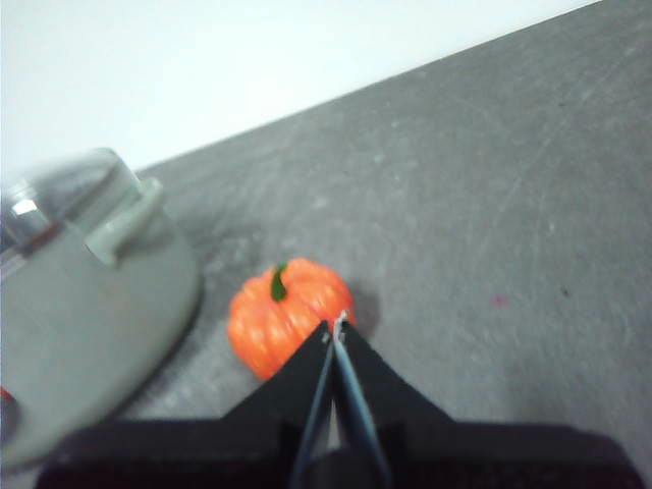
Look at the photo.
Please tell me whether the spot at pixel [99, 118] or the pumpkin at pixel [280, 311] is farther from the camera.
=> The spot at pixel [99, 118].
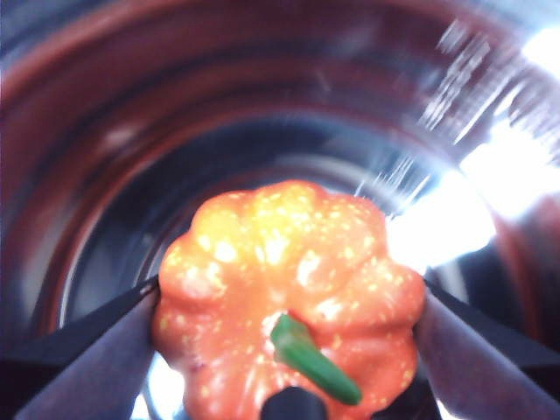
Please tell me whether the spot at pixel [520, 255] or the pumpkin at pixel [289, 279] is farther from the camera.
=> The spot at pixel [520, 255].
